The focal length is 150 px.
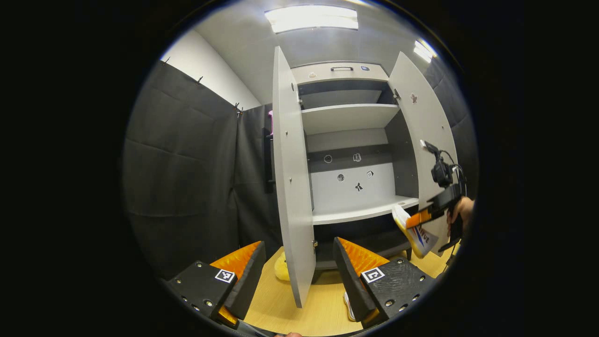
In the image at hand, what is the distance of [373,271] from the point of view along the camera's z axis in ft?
0.205

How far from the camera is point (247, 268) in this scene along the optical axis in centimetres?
8.0

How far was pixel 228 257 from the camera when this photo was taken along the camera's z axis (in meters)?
0.090

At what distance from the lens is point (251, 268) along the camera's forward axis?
83 mm

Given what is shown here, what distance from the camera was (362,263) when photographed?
81mm

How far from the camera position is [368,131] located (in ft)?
2.065

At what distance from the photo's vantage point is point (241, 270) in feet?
0.250

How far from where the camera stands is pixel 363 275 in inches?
2.39
